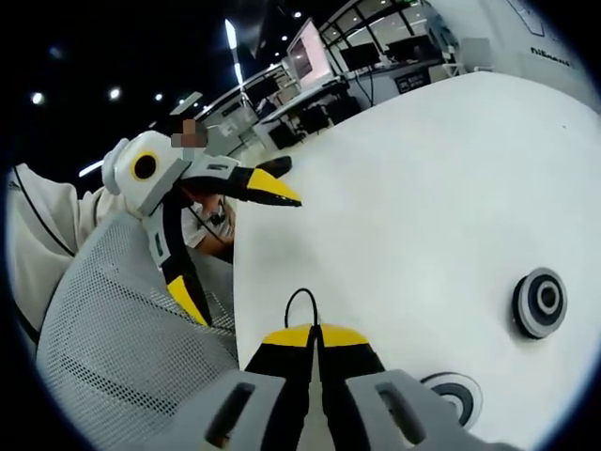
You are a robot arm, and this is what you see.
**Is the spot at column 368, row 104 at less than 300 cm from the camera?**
Yes.

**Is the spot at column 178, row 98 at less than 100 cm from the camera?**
No.

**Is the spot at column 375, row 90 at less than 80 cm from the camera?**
No.

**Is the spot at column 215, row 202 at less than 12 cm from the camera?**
No.

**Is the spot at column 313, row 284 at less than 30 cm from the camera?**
Yes.

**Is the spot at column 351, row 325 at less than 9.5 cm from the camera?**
No.

